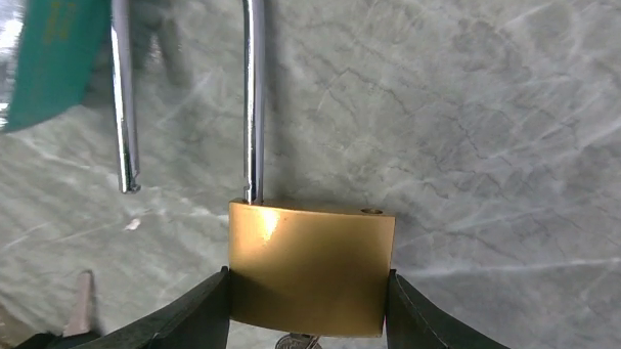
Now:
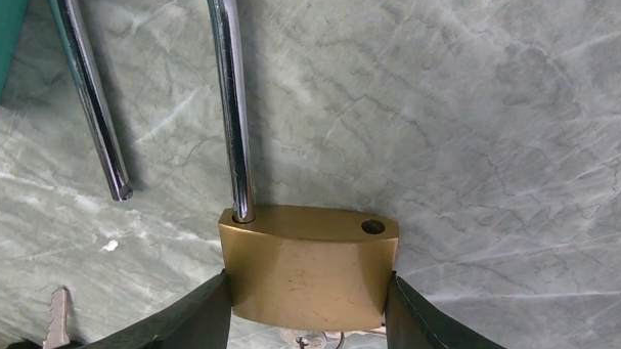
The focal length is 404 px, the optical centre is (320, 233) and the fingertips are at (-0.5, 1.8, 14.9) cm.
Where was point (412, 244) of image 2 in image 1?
[401, 212]
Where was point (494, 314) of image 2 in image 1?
[488, 290]
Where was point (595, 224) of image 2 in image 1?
[567, 185]
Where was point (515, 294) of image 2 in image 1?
[504, 266]
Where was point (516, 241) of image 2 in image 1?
[496, 206]
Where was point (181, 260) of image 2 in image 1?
[194, 238]
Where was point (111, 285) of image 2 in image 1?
[131, 267]
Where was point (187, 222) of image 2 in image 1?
[201, 197]
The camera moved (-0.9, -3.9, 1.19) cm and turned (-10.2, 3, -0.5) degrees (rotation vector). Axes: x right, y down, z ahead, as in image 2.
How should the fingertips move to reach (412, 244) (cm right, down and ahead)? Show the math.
In image 1: (401, 212)
Lens distortion: small
Without the rotation = (401, 212) rotated by (10.2, -3, 0.5) degrees = (381, 140)
Shift in y = 140 - 244 = -104 px
Pixels from centre = 140 - 233 = -93 px
Depth = (focal length · move down - pixels from centre · move ahead) / shift = (404 · (-3.9) - (-93) · 1.19) / (-104) = (-1575.6 - (-110.67)) / (-104) = -1464.93 / (-104) = 14.1 cm
Right of the camera = (x - centre x) · depth / focal length = (412 - 320) · 14.1 / 404 = 3.2 cm
Down from the camera = (y - centre y) · depth / focal length = (244 - 233) · 14.1 / 404 = 0.4 cm
Offset = (right, down, depth) - fingertips = (3.2, 0.4, 14.1) - (-0.5, 1.8, 14.9) = (3.7, -1.4, -0.8) cm
Would closing now pinch that exact spot? maybe
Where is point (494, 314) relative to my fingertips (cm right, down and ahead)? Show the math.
In image 1: (488, 290)
Lens distortion: small
Without the rotation = (488, 290) rotated by (10.2, -3, 0.5) degrees = (462, 219)
Shift in y = 219 - 314 = -95 px
Pixels from centre = 219 - 233 = -14 px
Depth = (focal length · move down - pixels from centre · move ahead) / shift = (404 · (-3.9) - (-14) · 1.19) / (-95) = (-1575.6 - (-16.66)) / (-95) = -1558.94 / (-95) = 16.4 cm
Right of the camera = (x - centre x) · depth / focal length = (494 - 320) · 16.4 / 404 = 7.1 cm
Down from the camera = (y - centre y) · depth / focal length = (314 - 233) · 16.4 / 404 = 3.3 cm
Offset = (right, down, depth) - fingertips = (7.1, 3.3, 16.4) - (-0.5, 1.8, 14.9) = (7.6, 1.5, 1.5) cm
Would closing now pinch that exact spot? no
